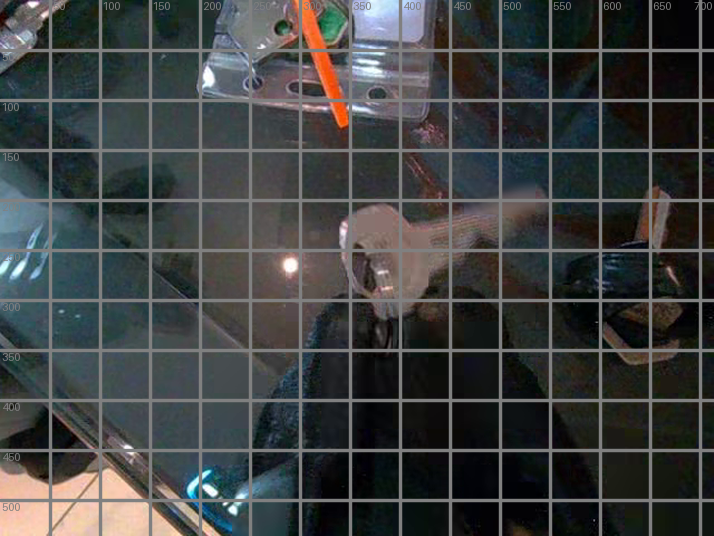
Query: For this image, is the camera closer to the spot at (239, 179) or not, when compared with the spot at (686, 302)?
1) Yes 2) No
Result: 2)
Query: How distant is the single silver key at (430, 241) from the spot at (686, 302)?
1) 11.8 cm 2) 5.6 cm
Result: 2)
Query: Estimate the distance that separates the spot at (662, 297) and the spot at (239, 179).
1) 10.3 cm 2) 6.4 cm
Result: 1)
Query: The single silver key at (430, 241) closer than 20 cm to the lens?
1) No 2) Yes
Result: 2)
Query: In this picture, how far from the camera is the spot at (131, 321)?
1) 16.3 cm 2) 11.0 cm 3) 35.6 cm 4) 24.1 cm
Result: 2)
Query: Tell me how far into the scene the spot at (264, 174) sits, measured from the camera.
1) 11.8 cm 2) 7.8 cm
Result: 1)
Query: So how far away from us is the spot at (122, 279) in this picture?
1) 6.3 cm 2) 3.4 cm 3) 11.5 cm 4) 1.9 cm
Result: 3)
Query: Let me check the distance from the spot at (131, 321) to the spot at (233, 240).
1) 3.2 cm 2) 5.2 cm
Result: 1)
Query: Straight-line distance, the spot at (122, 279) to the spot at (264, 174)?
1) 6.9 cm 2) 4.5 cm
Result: 2)
